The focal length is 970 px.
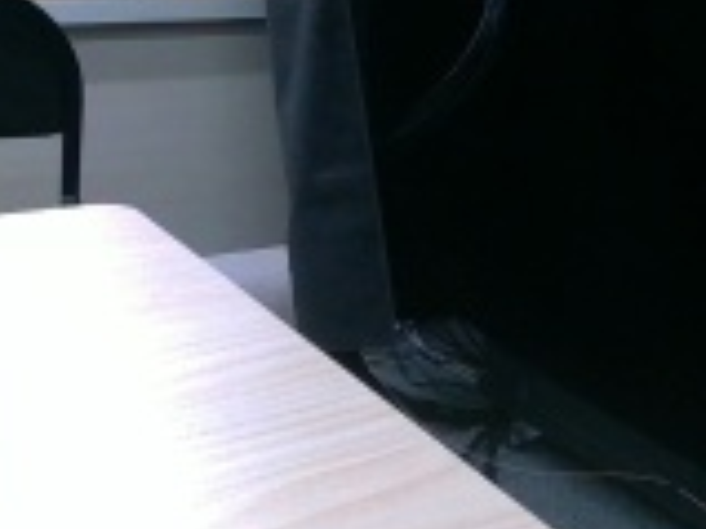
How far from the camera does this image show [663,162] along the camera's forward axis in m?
1.121

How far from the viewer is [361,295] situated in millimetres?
1388

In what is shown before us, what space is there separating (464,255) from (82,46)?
691 mm

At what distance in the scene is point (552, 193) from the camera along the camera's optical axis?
1.271 meters

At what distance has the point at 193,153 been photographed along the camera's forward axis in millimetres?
1676

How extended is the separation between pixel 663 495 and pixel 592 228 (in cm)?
41.9

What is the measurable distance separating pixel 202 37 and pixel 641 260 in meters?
0.839

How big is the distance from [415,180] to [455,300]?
0.195 m

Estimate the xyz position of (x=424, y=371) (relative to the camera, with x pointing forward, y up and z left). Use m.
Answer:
(1.552, -0.171, -0.113)

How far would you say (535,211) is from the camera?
130.0cm

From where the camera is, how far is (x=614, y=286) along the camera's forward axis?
1216 millimetres

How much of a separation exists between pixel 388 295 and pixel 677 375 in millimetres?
417

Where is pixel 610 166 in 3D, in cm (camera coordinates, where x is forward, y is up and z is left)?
(118.7, 11.9, -31.4)

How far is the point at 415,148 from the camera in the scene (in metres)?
1.408

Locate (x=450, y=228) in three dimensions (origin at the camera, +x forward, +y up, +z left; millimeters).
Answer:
(1454, 53, -146)

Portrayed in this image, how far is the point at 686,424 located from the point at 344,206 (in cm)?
53.1

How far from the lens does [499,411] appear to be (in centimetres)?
151.4

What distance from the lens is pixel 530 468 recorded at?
4.852ft
